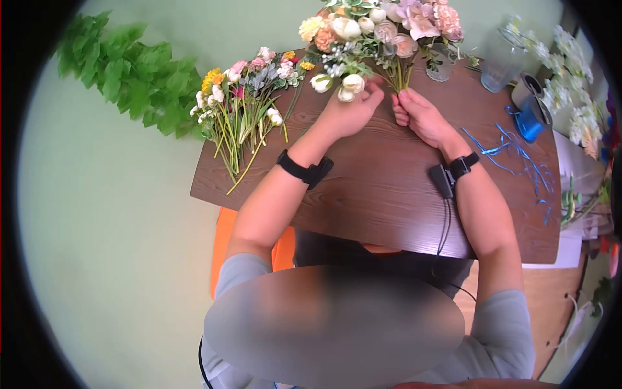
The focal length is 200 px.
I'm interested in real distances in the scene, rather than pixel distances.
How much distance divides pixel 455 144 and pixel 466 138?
104mm

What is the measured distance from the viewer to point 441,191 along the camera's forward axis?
356 millimetres

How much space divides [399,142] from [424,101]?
123mm

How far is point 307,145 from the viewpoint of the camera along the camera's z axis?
0.302 m

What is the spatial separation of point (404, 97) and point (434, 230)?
0.273m

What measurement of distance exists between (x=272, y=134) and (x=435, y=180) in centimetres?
42.9

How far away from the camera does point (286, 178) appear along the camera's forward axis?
0.319 meters

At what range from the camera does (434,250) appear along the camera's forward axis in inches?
13.92

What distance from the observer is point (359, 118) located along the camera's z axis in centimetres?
29.4

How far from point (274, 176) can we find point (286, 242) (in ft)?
2.154

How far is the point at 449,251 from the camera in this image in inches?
13.48

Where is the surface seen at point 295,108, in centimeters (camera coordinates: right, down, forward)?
(-7.9, -24.0, 52.2)

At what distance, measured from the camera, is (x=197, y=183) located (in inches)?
23.97

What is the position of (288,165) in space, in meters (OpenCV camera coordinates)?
(-0.057, -0.045, 0.318)

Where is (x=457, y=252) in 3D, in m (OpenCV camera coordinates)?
(0.286, 0.128, 0.342)

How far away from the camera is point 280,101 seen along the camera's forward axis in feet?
1.776

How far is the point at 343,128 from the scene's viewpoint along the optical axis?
29.4 cm
